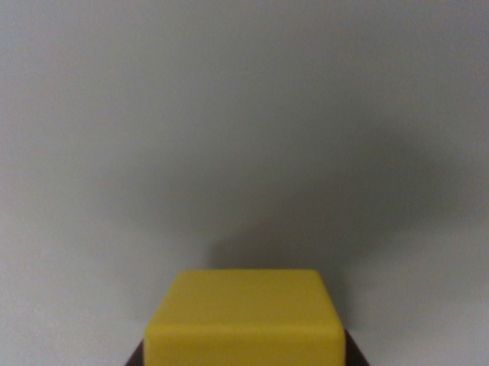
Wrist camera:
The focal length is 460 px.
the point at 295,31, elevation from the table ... 0 cm
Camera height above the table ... 15 cm
